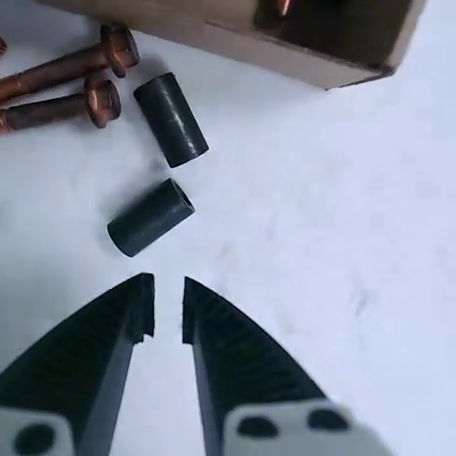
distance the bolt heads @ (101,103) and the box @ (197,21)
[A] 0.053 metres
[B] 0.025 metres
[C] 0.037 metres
[A] 0.053 metres
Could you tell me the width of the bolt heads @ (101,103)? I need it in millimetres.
13 millimetres
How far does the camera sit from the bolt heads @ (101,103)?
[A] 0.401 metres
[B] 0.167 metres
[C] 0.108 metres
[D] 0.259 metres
[B] 0.167 metres
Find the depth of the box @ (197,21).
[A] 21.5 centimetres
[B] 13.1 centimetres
[B] 13.1 centimetres
